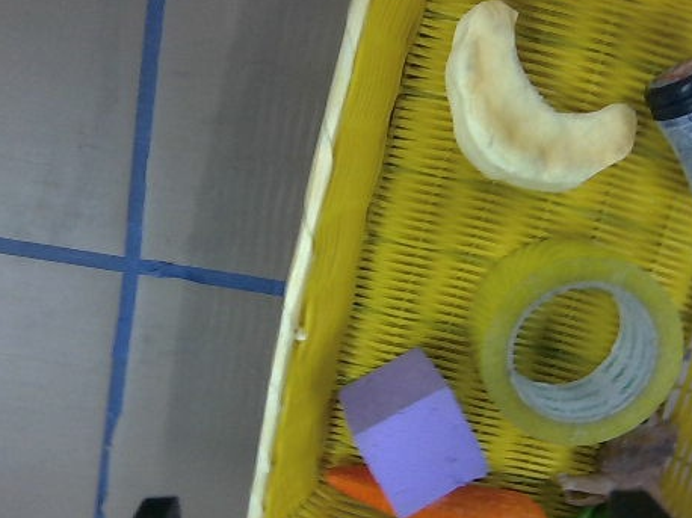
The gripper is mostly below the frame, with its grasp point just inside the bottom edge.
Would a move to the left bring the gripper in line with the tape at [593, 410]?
no

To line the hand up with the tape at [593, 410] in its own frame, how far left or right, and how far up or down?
Shift 5.2 in to the right and 2.2 in down.

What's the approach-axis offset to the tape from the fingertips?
I'd say 9.3 in.

